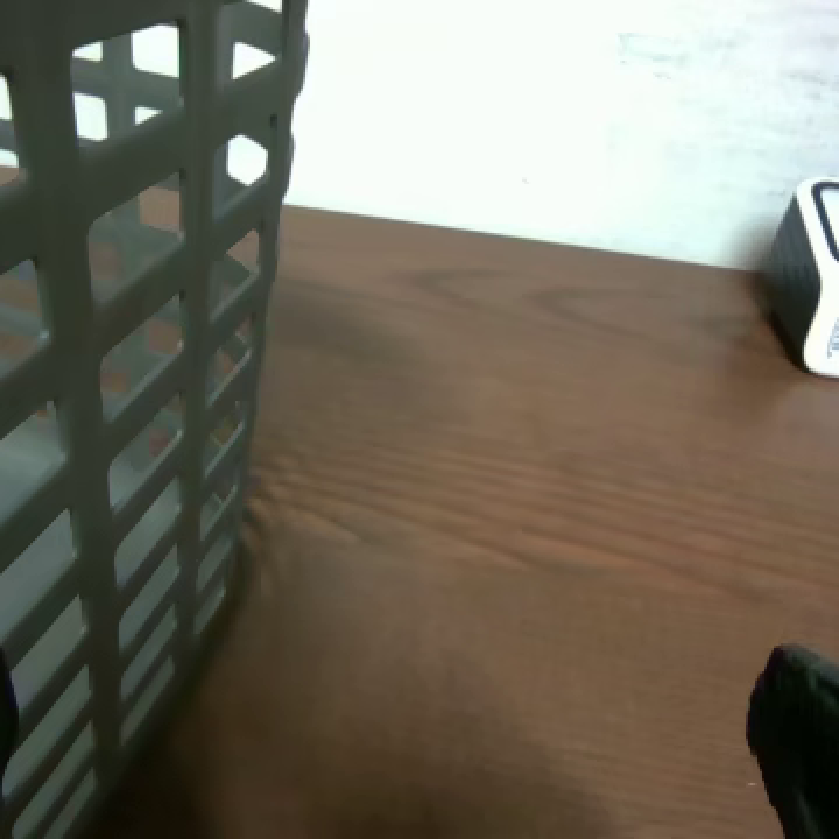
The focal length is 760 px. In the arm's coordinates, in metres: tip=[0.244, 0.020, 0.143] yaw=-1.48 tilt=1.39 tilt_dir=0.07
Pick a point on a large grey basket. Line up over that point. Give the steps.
Large grey basket: at (71, 236)
Going straight down, the gripper lands: below the picture
Gap right in the picture ≈ -0.049 m
Gap up in the picture ≈ 0.053 m
Picture right, in the arm's axes = (cos(yaw), sin(yaw)) = (cos(-1.48), sin(-1.48)) = (0.091, -0.996)
Picture up, in the arm's axes = (-sin(yaw), cos(yaw)) = (0.996, 0.091)
Move = gap right · picture right + gap up · picture up = -0.049 · (0.091, -0.996) + 0.053 · (0.996, 0.091) = (0.048, 0.054) m
Target = tip + move = (0.244, 0.020) + (0.048, 0.054) = (0.292, 0.074) m
Length of the move = √(0.048² + 0.054²) = 0.072 m
Lined up before moving (within 0.02 m)? 0.072 ≥ 0.02, so no
